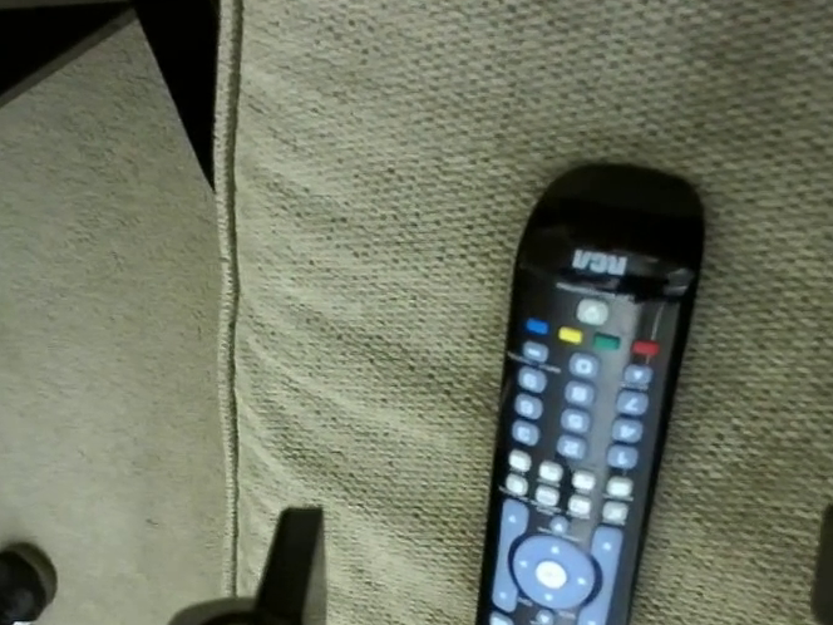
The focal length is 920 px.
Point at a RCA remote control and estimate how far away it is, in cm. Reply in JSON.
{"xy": [607, 255], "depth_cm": 21.6}
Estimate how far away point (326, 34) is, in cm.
25.7
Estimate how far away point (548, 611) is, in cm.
27.3
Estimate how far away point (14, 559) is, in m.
1.13
